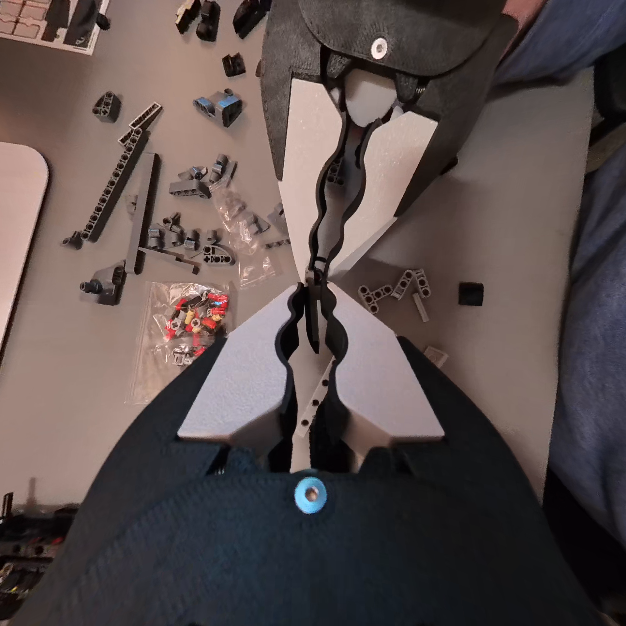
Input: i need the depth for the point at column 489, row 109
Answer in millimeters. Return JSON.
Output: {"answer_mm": 217}
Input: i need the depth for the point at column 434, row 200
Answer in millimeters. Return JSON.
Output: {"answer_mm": 212}
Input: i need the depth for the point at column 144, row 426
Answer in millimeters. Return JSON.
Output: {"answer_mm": 65}
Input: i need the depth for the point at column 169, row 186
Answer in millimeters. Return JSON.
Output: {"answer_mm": 221}
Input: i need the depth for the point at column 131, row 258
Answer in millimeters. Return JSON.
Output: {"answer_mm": 209}
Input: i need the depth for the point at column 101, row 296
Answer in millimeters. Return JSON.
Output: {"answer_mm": 200}
